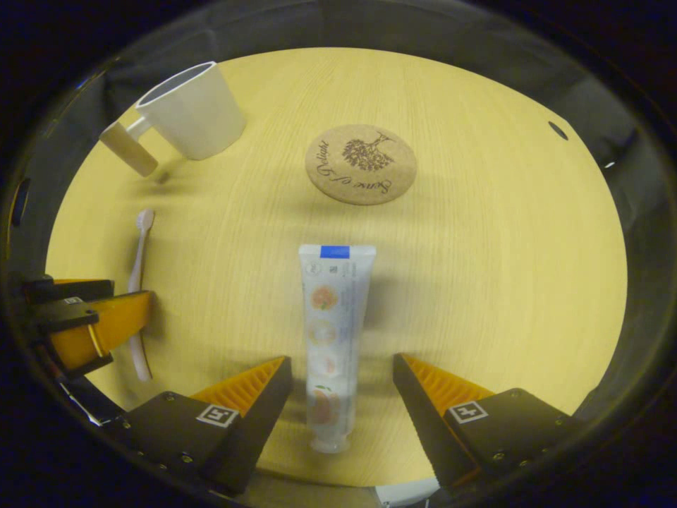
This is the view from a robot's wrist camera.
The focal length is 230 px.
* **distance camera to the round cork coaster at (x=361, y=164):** 165 mm
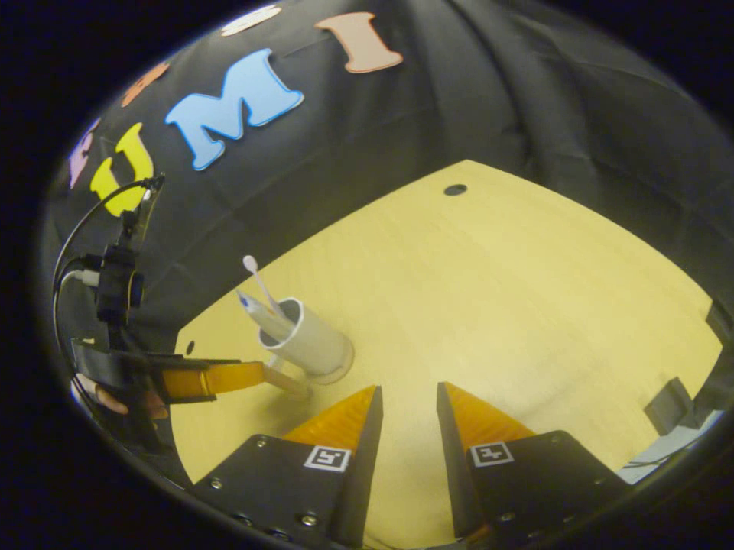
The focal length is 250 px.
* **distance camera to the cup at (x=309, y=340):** 260 mm
